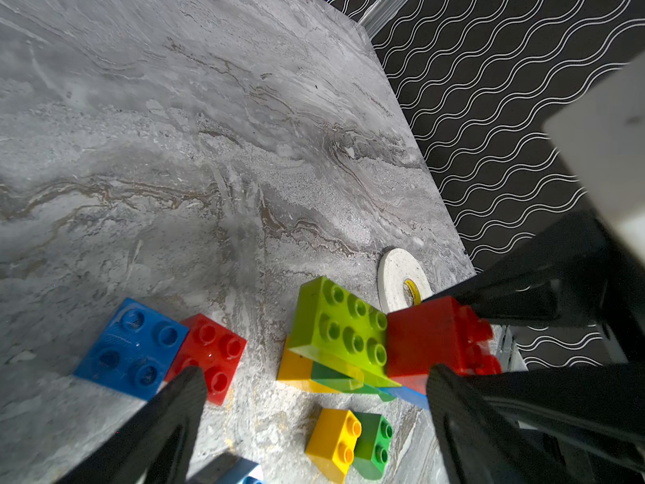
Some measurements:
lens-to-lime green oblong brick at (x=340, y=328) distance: 5 in
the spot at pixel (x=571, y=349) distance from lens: 22 in
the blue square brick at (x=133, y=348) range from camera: 5 in
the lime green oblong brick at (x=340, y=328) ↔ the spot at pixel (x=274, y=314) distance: 4 in
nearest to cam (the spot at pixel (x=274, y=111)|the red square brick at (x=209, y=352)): The red square brick at (x=209, y=352)
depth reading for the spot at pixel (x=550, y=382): 4 in
